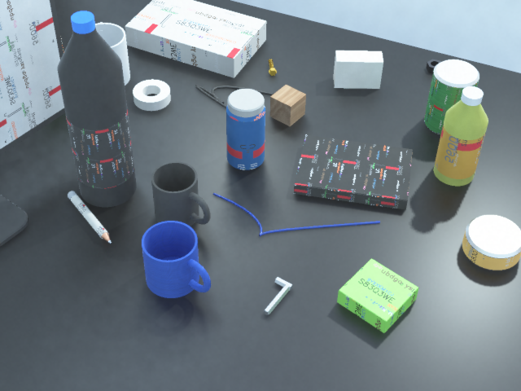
How far is the block at (287, 105) from me, looking through this camera? Answer: 142 centimetres
How far is the book at (354, 172) from me, looking through this camera? Answer: 134 centimetres
How far is the mug at (181, 200) from me, looking through this camera? Answer: 123 centimetres
